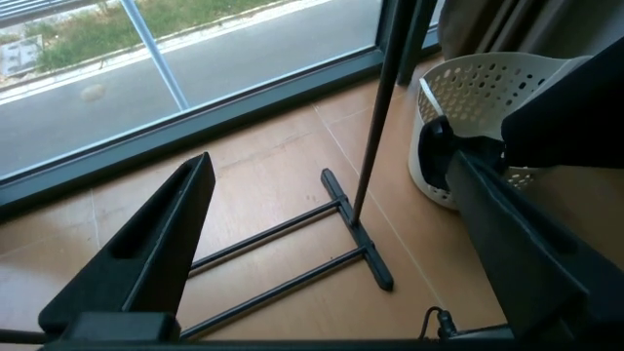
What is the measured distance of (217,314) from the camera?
82.6 centimetres

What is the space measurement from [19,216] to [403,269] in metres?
1.16

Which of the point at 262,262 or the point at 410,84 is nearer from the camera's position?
the point at 262,262

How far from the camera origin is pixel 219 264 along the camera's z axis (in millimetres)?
899

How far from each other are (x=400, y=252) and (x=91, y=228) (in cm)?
90.7

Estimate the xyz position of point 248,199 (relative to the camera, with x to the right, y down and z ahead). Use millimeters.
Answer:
(-186, 69, 993)

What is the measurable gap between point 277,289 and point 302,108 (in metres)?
0.65

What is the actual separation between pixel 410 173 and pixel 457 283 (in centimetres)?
34.8

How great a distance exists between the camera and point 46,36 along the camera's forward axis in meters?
0.87

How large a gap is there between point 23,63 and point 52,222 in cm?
46.2

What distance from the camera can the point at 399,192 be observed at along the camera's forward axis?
1012mm

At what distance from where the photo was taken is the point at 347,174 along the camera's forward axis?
1.04 m

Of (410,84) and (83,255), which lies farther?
(410,84)

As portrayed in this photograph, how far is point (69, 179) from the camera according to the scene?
99.5cm

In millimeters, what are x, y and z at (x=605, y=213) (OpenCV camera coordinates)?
(879, 106, 935)

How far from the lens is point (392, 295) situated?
86.3 cm

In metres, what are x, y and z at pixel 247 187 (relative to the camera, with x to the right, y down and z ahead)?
(-0.193, 0.034, 1.012)

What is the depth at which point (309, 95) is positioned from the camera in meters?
1.20

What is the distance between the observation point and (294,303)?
0.85 metres

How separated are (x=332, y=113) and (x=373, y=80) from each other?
242 millimetres
